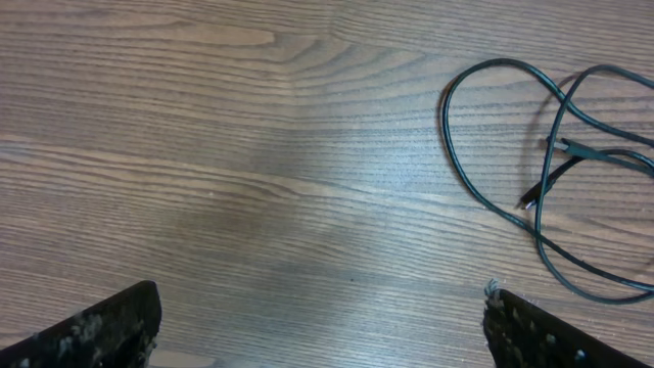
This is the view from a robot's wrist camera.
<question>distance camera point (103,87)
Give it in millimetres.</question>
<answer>About 287 millimetres.</answer>
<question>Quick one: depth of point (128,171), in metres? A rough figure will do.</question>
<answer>Looks like 0.29 metres.</answer>
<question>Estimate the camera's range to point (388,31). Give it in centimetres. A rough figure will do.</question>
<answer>Looks like 28 centimetres.</answer>
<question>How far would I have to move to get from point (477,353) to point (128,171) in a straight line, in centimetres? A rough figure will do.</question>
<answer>Straight line: 34 centimetres.</answer>
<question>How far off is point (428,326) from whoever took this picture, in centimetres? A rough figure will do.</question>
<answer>Approximately 28 centimetres.</answer>
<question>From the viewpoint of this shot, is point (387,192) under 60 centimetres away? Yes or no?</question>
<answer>Yes</answer>
